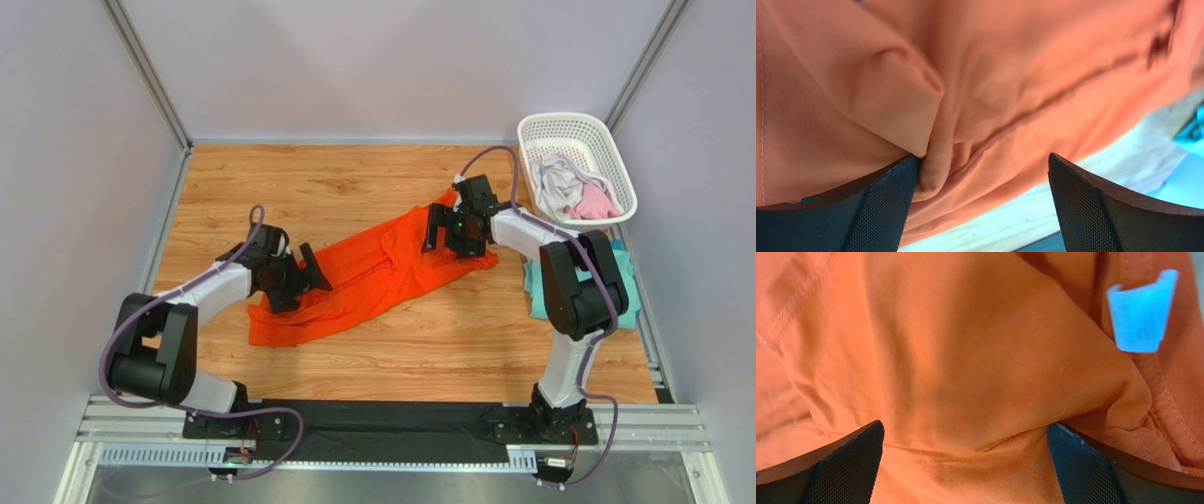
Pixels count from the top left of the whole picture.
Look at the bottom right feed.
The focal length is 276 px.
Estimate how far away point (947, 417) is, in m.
0.155
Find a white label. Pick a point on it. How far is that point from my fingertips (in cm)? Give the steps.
Where the fingertips would meet: pixel (967, 422), depth ≈ 14.9 cm
White label: pixel (1142, 312), depth ≈ 10.8 cm
Forward = object depth - fingertip depth = 10.8 - 14.9 = -4.1 cm
Right of the fingertips ≈ 6.9 cm
Down from the fingertips ≈ -4.8 cm
Straight-line distance = √(forward² + right² + down²) = √((-4.1)² + 6.9² + (-4.8)²) = 9.4 cm
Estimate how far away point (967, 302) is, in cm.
13.2
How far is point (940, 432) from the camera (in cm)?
15.9
